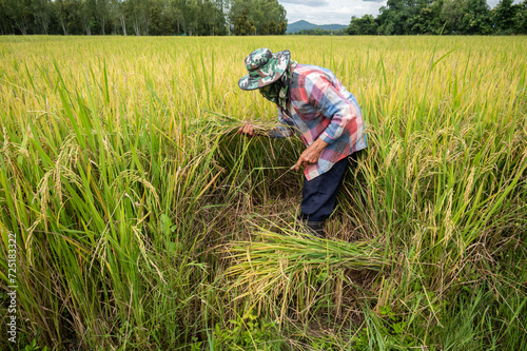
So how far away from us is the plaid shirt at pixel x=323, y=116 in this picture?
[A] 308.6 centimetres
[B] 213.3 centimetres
B
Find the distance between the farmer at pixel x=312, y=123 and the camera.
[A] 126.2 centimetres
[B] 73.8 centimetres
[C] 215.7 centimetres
C
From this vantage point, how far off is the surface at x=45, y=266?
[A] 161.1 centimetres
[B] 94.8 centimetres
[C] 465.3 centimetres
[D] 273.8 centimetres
A
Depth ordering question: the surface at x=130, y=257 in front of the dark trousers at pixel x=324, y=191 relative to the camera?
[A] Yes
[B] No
A
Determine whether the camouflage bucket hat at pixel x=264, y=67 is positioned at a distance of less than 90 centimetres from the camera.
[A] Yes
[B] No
B
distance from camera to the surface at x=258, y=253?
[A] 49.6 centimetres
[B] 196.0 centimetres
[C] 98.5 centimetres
B
